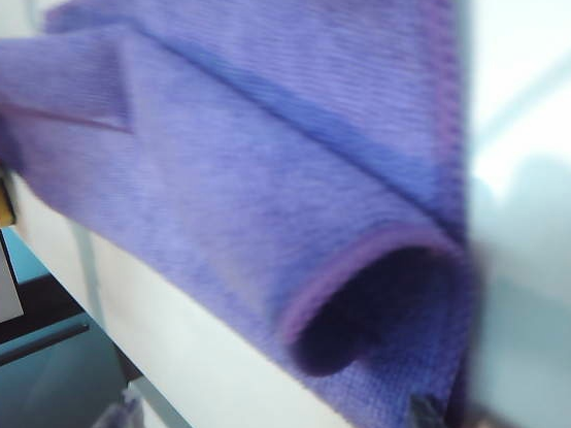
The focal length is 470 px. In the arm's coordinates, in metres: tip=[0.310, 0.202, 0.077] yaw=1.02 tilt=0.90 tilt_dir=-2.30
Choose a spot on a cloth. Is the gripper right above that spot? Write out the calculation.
Cloth: at (243, 157)
Spot straight below the gripper: (403, 329)
Error right in the picture ≈ -0.058 m
Error up in the picture ≈ 0.033 m
Picture right, in the arm's axes = (cos(yaw), sin(yaw)) = (cos(1.02), sin(1.02)) = (0.523, 0.852)
Picture up, in the arm's axes = (-sin(yaw), cos(yaw)) = (-0.852, 0.523)
Move = error right × picture right + error up × picture up = -0.058 × (0.523, 0.852) + 0.033 × (-0.852, 0.523) = (-0.058, -0.032) m
New position = tip + move = (0.310, 0.202) + (-0.058, -0.032) = (0.252, 0.170) m
Length of the move = √((-0.058)² + (-0.032)²) = 0.066 m
Lined up (within 0.02 m)? 0.066 ≥ 0.02, so no
